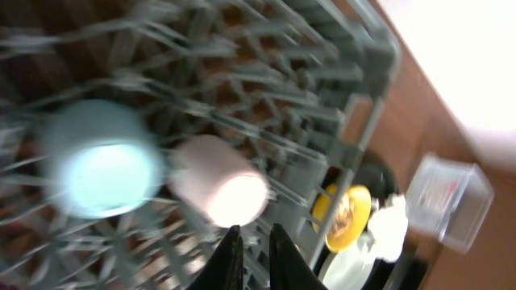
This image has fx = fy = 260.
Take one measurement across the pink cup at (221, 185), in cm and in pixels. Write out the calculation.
True size ≈ 10.8 cm
Edges: (176, 148), (258, 216)
Apparent size = √((258 − 176)² + (216 − 148)²) = 107 px
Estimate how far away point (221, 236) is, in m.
0.347
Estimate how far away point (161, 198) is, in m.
0.285
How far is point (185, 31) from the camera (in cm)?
25.6
